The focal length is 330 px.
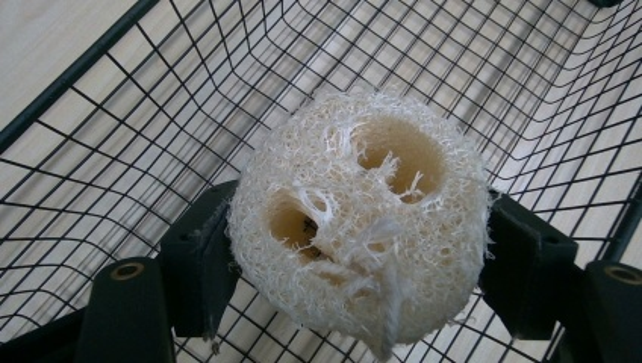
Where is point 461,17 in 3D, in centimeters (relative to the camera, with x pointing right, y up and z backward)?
(8.0, 9.5, -18.7)

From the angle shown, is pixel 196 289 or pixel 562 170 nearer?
pixel 196 289

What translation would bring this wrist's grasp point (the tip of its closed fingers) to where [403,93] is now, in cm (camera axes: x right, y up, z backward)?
(3.5, 5.5, -6.3)

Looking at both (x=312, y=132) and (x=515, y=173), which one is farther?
(x=515, y=173)

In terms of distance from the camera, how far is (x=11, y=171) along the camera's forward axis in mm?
153

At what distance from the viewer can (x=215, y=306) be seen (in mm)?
75

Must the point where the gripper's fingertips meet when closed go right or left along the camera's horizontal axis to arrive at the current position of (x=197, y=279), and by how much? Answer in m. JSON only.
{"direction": "left", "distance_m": 0.035}

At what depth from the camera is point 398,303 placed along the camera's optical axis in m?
0.064

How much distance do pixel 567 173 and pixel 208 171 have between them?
190mm

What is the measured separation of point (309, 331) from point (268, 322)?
1.9 cm

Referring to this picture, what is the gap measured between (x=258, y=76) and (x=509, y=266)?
5.62 inches

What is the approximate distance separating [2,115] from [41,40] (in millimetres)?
42

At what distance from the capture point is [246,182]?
0.076m

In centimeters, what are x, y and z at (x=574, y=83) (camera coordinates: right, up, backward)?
(14.5, 5.6, -18.7)

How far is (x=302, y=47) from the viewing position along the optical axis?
6.91 inches

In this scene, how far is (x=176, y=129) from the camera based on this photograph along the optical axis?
0.532ft

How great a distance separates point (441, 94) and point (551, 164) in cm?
6.5

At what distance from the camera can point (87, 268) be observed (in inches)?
5.81

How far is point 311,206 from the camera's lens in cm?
7.0

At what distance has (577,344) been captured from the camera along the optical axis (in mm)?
62

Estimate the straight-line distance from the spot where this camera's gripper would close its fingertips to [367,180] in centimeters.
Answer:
4.2

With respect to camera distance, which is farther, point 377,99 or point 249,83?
point 249,83

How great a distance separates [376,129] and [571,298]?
0.179ft

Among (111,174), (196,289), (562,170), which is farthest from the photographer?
(562,170)

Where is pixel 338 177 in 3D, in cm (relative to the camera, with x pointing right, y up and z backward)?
(0.4, 0.1, -7.2)

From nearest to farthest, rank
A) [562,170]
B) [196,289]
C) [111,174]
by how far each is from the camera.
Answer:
[196,289] < [111,174] < [562,170]

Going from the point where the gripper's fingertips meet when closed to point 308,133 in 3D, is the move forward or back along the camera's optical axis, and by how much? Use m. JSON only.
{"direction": "back", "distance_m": 0.037}
